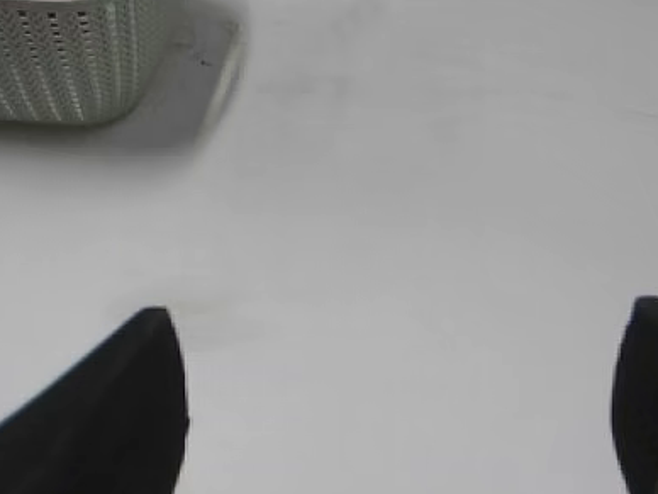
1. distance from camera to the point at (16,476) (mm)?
81 millimeters
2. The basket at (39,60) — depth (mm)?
381 millimeters
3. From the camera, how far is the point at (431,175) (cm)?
41.9 centimeters
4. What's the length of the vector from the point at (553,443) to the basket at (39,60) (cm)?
27.6 centimeters
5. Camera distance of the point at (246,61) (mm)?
468 millimeters
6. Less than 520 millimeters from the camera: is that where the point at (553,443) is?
Yes
